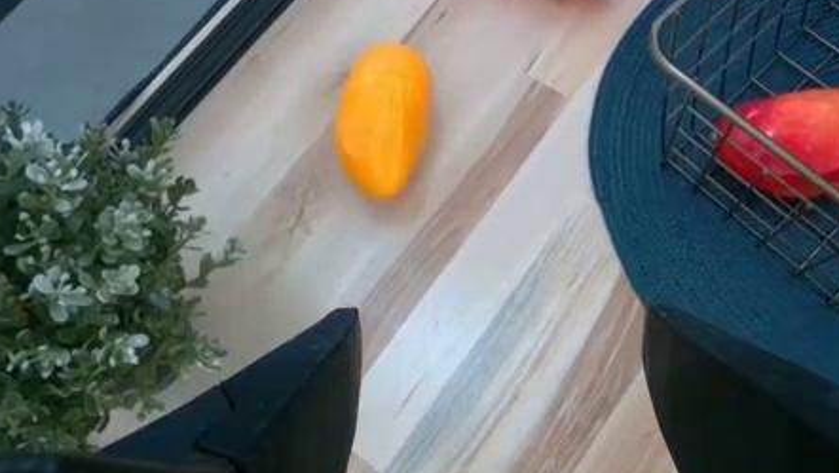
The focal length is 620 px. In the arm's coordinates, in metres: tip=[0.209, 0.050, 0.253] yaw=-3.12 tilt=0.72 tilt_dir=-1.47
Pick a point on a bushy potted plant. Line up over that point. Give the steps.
Bushy potted plant: pixel (14, 301)
Going straight down, the gripper lands at: (495, 428)
Gap right in the image ≈ -0.177 m
Gap up in the image ≈ 0.034 m
Image right, in the arm's axes = (cos(yaw), sin(yaw)) = (cos(-3.12), sin(-3.12)) = (-1.000, -0.022)
Image up, in the arm's axes = (-sin(yaw), cos(yaw)) = (0.022, -1.000)
Move = gap right × image right + gap up × image up = -0.177 × (-1.000, -0.022) + 0.034 × (0.022, -1.000) = (0.178, -0.030) m
Goal = tip + move = (0.209, 0.050) + (0.178, -0.030) = (0.387, 0.020) m
Distance to move = √(0.178² + (-0.030)²) = 0.181 m
Lined up already (within 0.02 m)? 0.181 ≥ 0.02, so no
